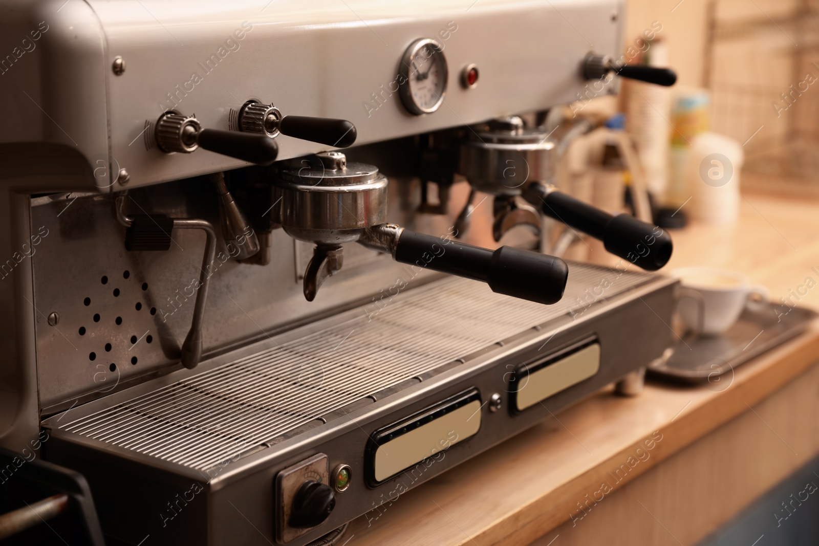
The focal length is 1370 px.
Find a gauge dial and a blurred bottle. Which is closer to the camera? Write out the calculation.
Gauge dial: at (424, 77), depth ~ 121.1 cm
Blurred bottle: at (651, 119), depth ~ 216.0 cm
Compare the depths: 121.1 < 216.0
Closer to the camera: gauge dial
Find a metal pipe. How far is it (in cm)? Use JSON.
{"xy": [201, 291], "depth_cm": 113.7}
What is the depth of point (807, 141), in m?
2.636
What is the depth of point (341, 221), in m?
1.104
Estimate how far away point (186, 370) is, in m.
1.177
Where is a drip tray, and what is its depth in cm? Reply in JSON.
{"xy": [325, 370], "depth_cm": 118.8}
